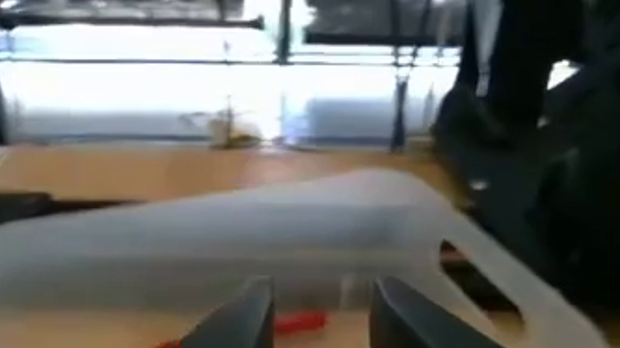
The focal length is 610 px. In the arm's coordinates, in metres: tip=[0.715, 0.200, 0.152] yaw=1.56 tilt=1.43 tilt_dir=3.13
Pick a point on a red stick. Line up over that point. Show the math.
Red stick: pixel (300, 321)
Where the gripper would land: below the picture
Gap right in the picture ≈ 0.006 m
Gap up in the picture ≈ 0.144 m
Picture right, in the arm's axes = (cos(yaw), sin(yaw)) = (cos(1.56), sin(1.56)) = (0.011, 1.000)
Picture up, in the arm's axes = (-sin(yaw), cos(yaw)) = (-1.000, 0.011)
Move = gap right × picture right + gap up × picture up = 0.006 × (0.011, 1.000) + 0.144 × (-1.000, 0.011) = (-0.144, 0.008) m
Target = tip + move = (0.715, 0.200) + (-0.144, 0.008) = (0.571, 0.208) m
Distance to move = √((-0.144)² + 0.008²) = 0.144 m
Lined up before the move (within 0.02 m)? 0.144 ≥ 0.02, so no
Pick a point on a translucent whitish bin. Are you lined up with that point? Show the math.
Translucent whitish bin: pixel (229, 257)
Where the gripper would land: below the picture
Gap right in the picture ≈ -0.028 m
Gap up in the picture ≈ 0.145 m
Picture right, in the arm's axes = (cos(yaw), sin(yaw)) = (cos(1.56), sin(1.56)) = (0.011, 1.000)
Picture up, in the arm's axes = (-sin(yaw), cos(yaw)) = (-1.000, 0.011)
Move = gap right × picture right + gap up × picture up = -0.028 × (0.011, 1.000) + 0.145 × (-1.000, 0.011) = (-0.145, -0.026) m
Target = tip + move = (0.715, 0.200) + (-0.145, -0.026) = (0.570, 0.174) m
Distance to move = √((-0.145)² + (-0.026)²) = 0.147 m
Lined up (within 0.02 m)? 0.147 ≥ 0.02, so no
